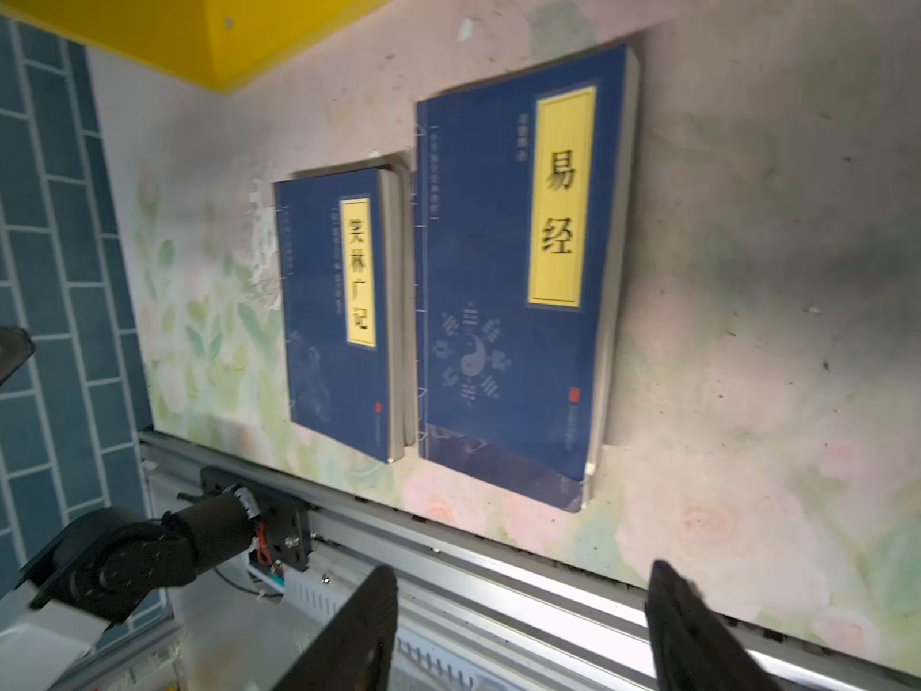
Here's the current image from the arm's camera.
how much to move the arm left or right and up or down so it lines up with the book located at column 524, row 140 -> Right 8 millimetres, up 92 millimetres.
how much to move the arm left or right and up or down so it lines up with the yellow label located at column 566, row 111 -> Right 27 millimetres, up 103 millimetres.
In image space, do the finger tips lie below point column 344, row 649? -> No.
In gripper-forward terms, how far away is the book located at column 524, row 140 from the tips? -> Roughly 163 millimetres.
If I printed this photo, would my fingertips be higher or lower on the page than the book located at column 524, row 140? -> Lower.
